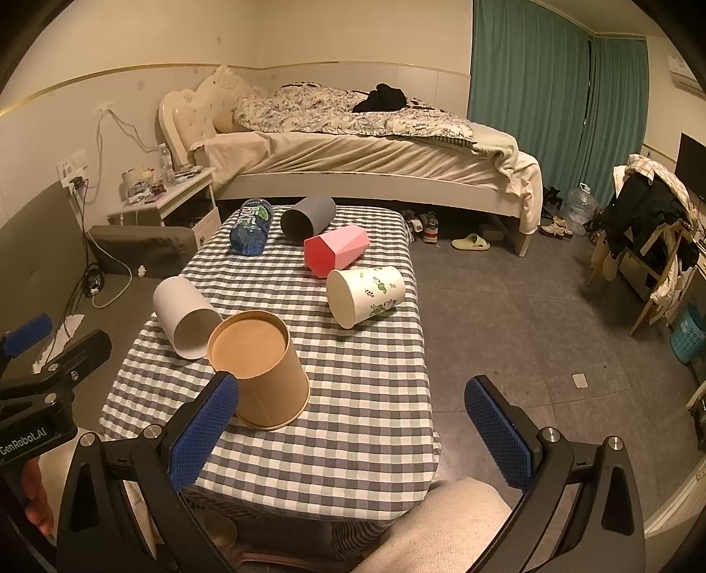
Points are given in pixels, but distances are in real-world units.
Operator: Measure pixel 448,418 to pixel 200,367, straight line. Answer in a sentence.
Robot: It's about 73.8 centimeters.
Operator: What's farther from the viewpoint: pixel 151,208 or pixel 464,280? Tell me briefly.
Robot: Farther: pixel 464,280
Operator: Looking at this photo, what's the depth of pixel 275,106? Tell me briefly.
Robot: Depth: 135.3 centimeters.
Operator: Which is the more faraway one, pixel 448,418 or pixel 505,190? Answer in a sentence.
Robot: Pixel 505,190 is farther.
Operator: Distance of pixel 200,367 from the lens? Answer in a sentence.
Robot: It's 28.4 centimeters away.
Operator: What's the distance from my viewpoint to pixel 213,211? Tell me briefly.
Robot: 128.9 centimeters from the camera.
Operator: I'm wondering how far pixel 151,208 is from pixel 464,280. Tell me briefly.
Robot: Approximately 144.5 centimeters.
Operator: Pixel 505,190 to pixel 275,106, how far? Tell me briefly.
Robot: Looks like 144.6 centimeters.
